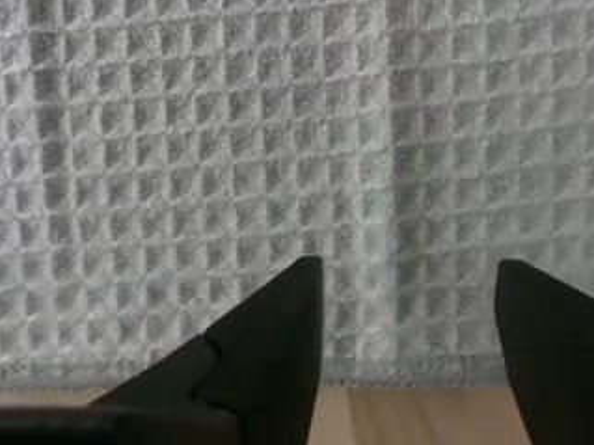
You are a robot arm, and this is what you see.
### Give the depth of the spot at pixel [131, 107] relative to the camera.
13.4 cm

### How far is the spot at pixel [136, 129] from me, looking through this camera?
13.5 cm

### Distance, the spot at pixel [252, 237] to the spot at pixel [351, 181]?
2.5 cm

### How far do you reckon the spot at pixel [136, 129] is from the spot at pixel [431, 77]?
6.5 cm

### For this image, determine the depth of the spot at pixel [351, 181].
13.2 cm

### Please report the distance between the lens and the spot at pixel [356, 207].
13.2 cm

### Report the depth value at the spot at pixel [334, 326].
13.6 cm

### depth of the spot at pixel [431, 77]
12.8 cm

